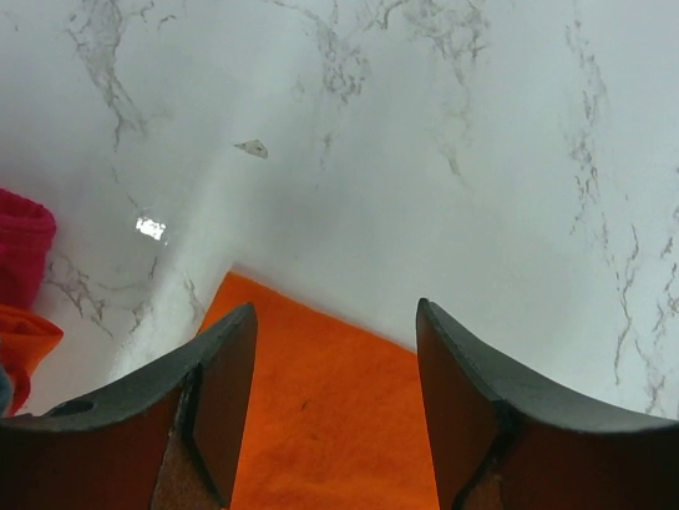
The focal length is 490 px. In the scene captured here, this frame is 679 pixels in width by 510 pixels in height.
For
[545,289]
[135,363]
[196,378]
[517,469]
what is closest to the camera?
[517,469]

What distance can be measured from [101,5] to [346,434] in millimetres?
178

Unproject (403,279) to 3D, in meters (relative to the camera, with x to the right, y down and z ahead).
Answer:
(0.025, 0.010, 0.191)

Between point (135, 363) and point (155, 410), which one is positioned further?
point (135, 363)

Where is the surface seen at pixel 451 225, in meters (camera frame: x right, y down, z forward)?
(0.044, -0.012, 0.192)

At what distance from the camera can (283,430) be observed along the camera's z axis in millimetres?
189

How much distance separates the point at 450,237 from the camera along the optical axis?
19.2cm

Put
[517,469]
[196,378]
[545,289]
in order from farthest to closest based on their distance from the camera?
[545,289]
[196,378]
[517,469]

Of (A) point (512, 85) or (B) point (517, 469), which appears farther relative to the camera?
(A) point (512, 85)

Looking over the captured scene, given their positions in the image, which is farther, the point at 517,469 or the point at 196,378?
the point at 196,378

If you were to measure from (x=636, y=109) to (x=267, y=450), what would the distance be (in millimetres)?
202

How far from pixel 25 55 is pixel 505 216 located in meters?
0.181

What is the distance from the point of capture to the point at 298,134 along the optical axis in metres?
0.177

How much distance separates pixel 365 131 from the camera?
18.1cm

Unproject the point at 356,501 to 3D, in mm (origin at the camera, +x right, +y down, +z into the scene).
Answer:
(7, 101, 198)

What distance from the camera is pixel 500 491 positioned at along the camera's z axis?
73 mm

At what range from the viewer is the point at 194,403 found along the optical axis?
8.7 centimetres

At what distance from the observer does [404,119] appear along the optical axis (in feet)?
0.600

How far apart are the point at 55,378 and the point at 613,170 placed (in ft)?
0.758

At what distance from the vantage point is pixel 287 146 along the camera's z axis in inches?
6.98

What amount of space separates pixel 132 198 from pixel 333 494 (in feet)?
0.453

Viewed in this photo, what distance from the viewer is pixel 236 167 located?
0.175 m

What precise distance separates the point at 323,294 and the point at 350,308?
12 mm
